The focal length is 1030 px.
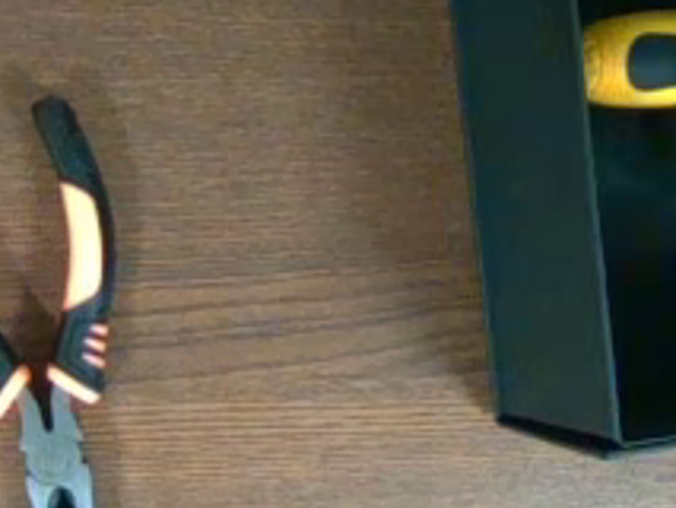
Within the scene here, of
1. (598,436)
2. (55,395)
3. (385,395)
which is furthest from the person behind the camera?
(385,395)

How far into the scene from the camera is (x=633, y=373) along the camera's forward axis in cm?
35.4

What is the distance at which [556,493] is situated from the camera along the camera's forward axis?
34.8cm

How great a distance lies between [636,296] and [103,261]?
180 mm

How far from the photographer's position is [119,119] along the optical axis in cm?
32.5

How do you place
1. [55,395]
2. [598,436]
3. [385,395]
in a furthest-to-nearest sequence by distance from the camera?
[385,395]
[55,395]
[598,436]

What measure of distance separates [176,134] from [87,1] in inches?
1.93

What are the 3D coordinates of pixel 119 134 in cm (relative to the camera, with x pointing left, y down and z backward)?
(6.8, -3.7, -32.5)

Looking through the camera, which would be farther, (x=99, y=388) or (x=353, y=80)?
(x=353, y=80)

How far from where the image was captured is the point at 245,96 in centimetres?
33.4

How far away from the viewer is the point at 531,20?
0.955 feet

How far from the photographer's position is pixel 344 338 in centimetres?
33.6

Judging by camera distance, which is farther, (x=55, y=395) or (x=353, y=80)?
(x=353, y=80)

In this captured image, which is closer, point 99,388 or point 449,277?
point 99,388

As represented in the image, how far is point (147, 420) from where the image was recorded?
0.32 m

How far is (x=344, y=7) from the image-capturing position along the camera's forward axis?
1.122 feet

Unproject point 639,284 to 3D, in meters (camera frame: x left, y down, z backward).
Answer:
(-0.104, 0.011, -0.356)

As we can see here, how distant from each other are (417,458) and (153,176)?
0.12 m

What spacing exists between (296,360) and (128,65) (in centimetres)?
10.7

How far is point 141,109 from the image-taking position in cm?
32.7

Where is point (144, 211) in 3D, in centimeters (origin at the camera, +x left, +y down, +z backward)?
(6.1, -1.3, -32.5)

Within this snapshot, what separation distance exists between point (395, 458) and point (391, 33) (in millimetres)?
140

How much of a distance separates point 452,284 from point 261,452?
0.08 m
